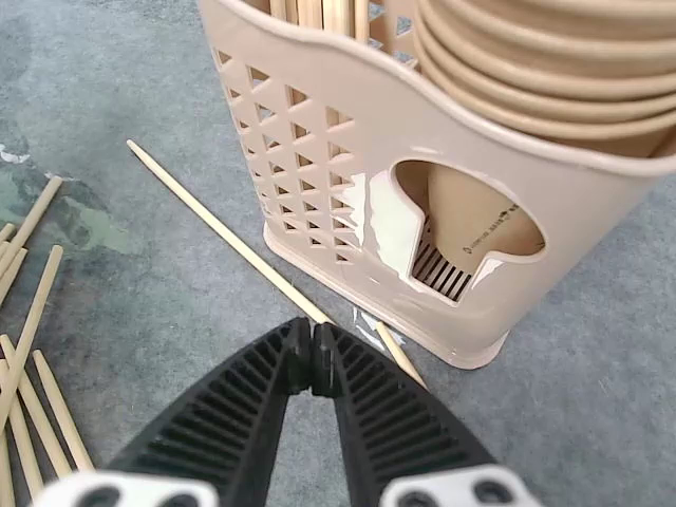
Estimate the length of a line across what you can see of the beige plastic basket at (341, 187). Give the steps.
True span ~ 13.1 cm
Edges: (214, 52), (571, 265)
Span in pixels = sqrt((571 - 214)**2 + (265 - 52)**2) = 416 px
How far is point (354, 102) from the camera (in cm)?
13.1
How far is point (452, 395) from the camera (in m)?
0.23
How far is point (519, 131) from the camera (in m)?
0.11
